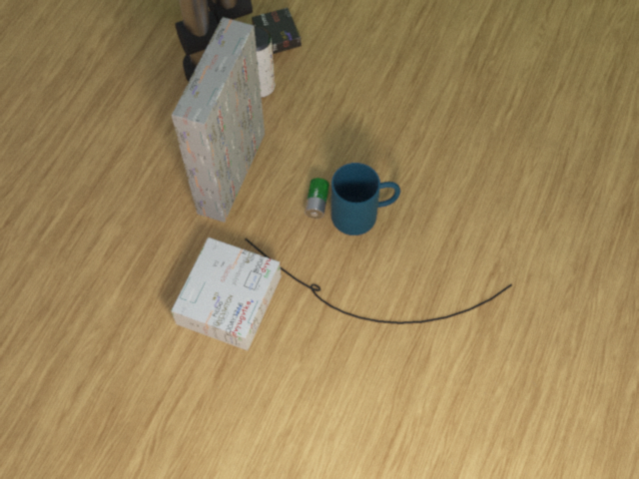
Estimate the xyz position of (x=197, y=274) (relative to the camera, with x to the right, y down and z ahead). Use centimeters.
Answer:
(-18.9, 5.5, 133.7)

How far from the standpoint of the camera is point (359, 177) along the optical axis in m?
1.41

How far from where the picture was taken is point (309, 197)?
1434 millimetres

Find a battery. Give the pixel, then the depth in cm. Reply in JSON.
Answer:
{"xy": [317, 198], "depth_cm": 142.6}

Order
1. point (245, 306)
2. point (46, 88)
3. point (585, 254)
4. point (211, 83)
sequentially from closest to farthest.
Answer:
1. point (211, 83)
2. point (245, 306)
3. point (585, 254)
4. point (46, 88)

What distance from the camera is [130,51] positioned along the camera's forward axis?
63.51 inches

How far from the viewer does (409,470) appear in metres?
1.25

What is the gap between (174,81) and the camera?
1.58 m

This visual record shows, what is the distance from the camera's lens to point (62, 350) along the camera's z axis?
1.34 m

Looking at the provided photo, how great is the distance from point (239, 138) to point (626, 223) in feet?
2.15

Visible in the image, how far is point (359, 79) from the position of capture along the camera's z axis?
1.58 m

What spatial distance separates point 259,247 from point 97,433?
38.3 centimetres

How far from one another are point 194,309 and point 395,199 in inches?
14.69

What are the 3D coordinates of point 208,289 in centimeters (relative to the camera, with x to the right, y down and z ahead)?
(-17.0, 7.7, 132.5)

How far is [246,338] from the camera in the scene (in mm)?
1297

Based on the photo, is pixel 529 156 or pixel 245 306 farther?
pixel 529 156

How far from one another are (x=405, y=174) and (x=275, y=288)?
30.9 cm

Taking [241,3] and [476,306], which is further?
[241,3]
